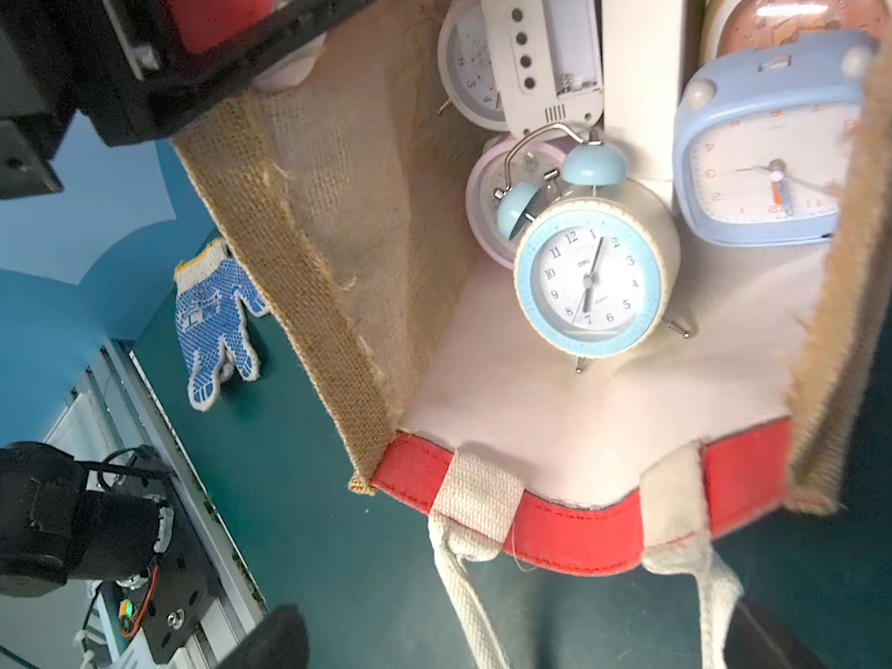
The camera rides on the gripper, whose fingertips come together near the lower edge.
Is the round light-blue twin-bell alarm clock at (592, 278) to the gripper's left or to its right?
right

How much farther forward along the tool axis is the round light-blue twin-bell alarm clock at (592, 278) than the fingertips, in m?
0.161 m

